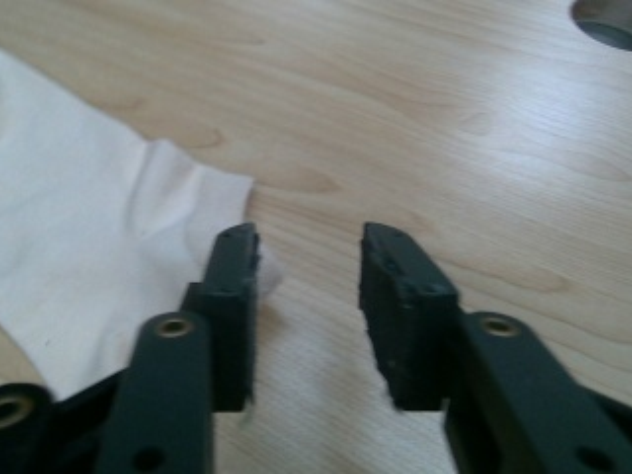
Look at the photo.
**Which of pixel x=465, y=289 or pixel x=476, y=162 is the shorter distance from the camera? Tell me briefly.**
Closer: pixel x=465, y=289

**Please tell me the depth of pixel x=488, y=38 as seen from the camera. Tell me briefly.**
Somewhere near 213mm.

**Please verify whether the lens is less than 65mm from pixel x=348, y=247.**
no

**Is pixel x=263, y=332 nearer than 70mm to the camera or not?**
no

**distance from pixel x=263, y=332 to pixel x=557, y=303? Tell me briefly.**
Roughly 94mm.

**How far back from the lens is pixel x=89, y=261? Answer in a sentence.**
The depth is 139mm.

